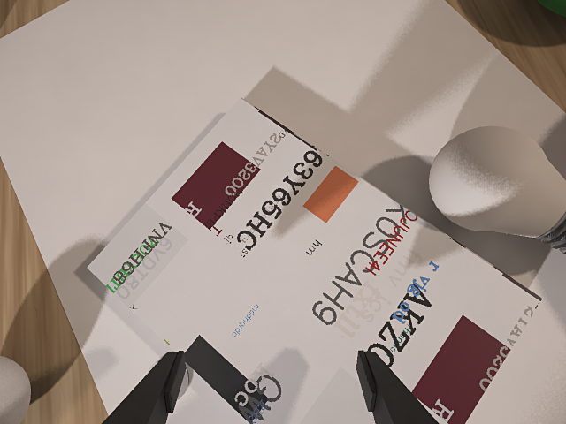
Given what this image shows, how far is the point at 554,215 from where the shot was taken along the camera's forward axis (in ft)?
0.469

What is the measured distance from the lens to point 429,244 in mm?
164

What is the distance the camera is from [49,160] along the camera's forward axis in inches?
8.41

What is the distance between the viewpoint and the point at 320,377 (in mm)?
152

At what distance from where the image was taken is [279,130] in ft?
0.615

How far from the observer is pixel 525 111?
19.5 cm

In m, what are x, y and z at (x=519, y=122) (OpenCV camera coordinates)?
(0.130, -0.049, 0.194)

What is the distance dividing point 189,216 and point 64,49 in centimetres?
16.1

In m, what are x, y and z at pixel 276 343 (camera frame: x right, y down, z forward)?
(-0.003, 0.059, 0.158)

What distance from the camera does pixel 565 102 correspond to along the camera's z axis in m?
0.196

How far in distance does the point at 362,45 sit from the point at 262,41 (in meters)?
0.063

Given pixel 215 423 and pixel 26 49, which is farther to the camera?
pixel 26 49

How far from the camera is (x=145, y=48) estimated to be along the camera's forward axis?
231mm

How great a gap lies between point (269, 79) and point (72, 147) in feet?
0.416

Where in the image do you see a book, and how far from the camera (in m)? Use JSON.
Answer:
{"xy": [308, 283], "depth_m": 0.164}

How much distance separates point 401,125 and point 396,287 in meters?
0.093

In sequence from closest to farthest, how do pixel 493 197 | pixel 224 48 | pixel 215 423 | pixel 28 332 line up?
pixel 493 197 < pixel 215 423 < pixel 28 332 < pixel 224 48

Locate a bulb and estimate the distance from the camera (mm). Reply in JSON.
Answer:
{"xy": [500, 185], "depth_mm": 140}

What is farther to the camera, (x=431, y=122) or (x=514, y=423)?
(x=431, y=122)
